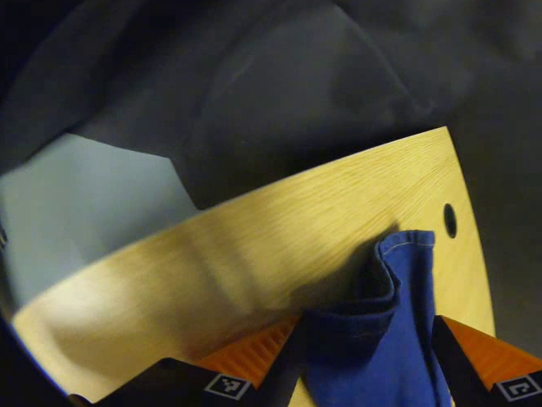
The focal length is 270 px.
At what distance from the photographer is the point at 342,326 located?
0.404 ft

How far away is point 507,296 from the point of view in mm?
392

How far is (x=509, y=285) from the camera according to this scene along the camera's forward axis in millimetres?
381

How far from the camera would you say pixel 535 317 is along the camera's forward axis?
12.60 inches

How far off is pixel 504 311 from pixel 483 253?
8.45 inches

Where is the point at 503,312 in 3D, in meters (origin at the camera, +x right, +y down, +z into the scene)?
(0.550, 0.326, 0.407)

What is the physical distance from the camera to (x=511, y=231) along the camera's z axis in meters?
0.350

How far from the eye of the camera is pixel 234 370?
0.082 meters

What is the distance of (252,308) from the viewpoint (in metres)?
0.127

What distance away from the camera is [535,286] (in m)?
0.319

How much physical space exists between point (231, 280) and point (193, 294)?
22mm

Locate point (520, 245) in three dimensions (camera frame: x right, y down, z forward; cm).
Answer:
(48.3, 9.9, 33.8)

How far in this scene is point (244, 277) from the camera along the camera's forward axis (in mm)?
130

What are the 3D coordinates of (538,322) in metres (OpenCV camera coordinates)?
(0.595, 0.341, 0.313)

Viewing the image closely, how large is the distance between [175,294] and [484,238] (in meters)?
0.574

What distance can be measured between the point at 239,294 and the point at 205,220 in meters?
0.044
